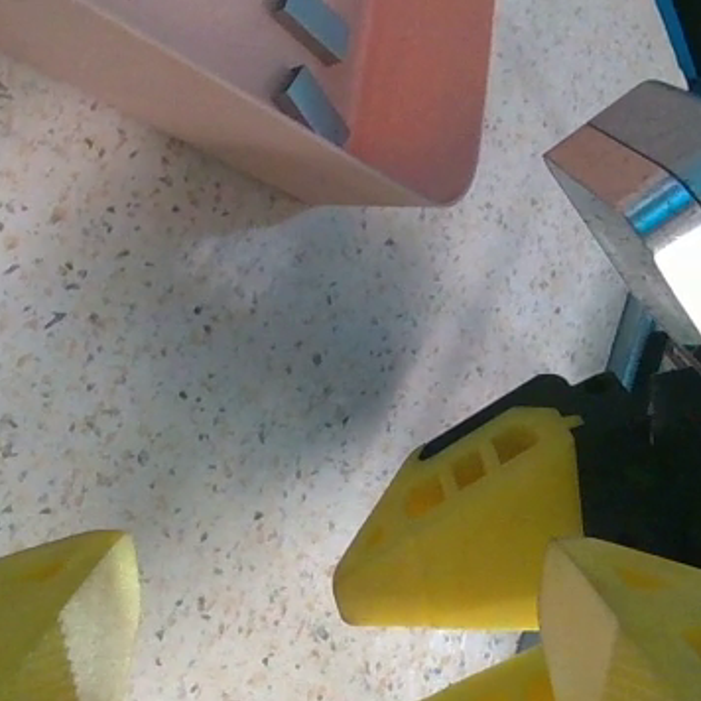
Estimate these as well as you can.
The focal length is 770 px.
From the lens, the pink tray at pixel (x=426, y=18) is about 24.0 cm away.
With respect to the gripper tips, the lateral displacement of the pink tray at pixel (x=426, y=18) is 2.6 cm to the right.
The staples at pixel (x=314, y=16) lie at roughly 21.9 cm from the camera.
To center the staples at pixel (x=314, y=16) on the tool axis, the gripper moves 0.8 cm to the left and 4.4 cm up.
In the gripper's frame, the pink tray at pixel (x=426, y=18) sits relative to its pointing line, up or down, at 4.1 cm up.
